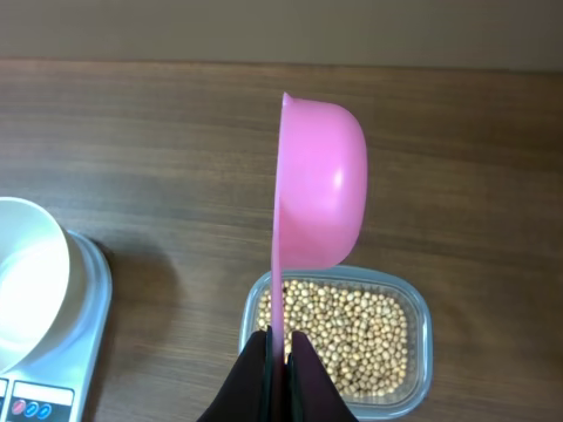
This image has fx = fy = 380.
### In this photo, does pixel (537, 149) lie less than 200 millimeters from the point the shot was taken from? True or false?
False

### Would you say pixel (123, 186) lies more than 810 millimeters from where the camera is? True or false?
False

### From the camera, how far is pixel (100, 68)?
Approximately 543 millimeters

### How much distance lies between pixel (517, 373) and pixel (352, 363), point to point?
Approximately 166 millimeters

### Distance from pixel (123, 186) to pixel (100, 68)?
Approximately 200 millimeters

